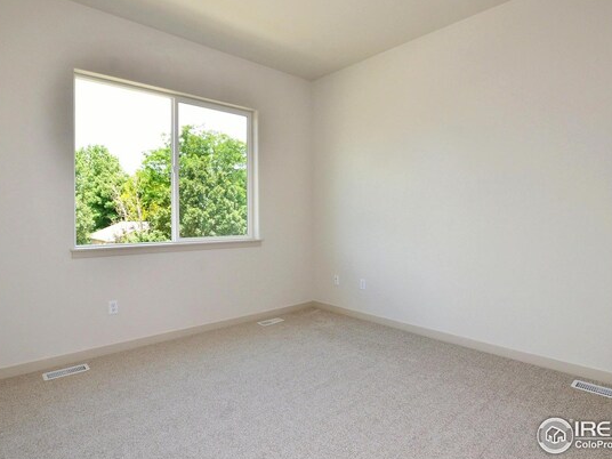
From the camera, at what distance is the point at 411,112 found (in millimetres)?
3815

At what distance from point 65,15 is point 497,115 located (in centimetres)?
363

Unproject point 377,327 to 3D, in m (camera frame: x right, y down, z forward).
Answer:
(0.77, 1.05, 4.03)

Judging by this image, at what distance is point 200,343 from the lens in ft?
11.7

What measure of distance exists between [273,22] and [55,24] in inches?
68.7

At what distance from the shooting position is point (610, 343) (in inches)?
103

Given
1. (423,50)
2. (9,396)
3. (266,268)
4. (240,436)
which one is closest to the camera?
(240,436)

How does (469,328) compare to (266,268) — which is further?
(266,268)

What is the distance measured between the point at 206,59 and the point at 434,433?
3827 millimetres

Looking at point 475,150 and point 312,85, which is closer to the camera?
point 475,150

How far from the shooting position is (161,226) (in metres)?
3.69

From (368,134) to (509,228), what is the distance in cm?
184

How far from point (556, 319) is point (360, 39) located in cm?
305

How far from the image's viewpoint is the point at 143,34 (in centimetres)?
348

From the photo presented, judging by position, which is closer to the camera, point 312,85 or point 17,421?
point 17,421

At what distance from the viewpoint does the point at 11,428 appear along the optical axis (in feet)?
6.90

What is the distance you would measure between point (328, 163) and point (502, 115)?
82.3 inches

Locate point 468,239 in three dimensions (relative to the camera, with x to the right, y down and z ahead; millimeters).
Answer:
(1478, 89, 3393)

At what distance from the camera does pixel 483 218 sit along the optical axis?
3.29 meters

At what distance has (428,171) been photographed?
368 cm

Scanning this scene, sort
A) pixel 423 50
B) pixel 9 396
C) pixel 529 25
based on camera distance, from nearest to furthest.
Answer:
pixel 9 396 < pixel 529 25 < pixel 423 50

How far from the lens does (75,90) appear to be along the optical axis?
322 cm

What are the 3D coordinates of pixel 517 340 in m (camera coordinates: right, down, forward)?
(1.76, 0.92, 3.08)
